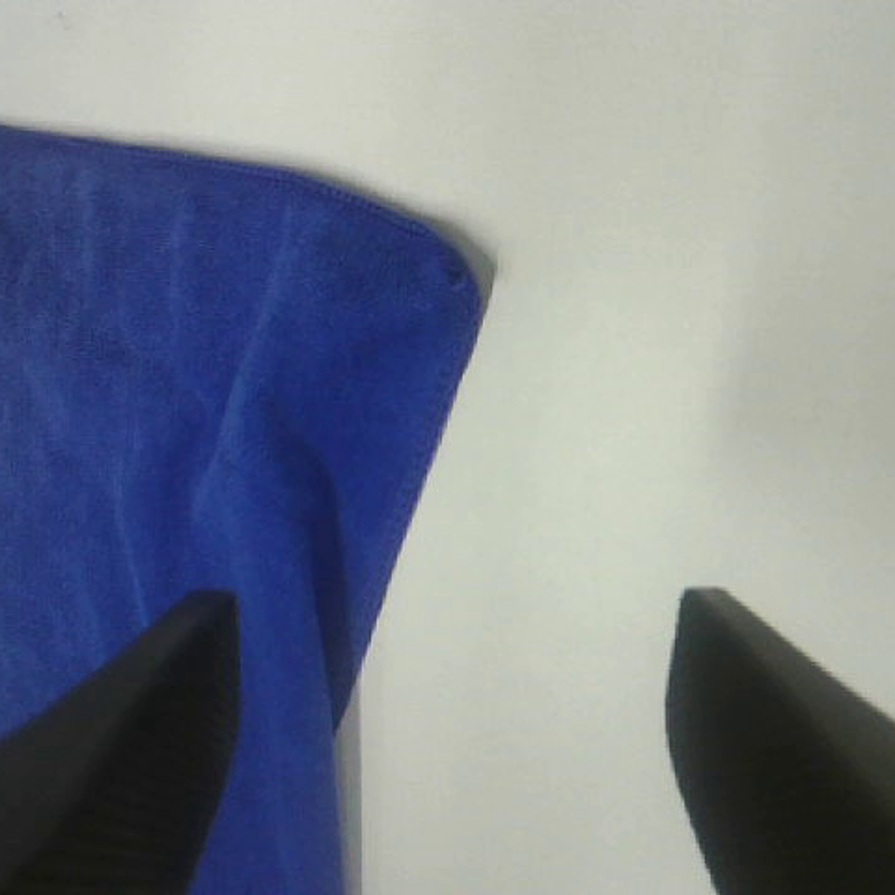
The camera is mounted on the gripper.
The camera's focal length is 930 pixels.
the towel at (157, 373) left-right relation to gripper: left
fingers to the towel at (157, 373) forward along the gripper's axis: 185 millimeters
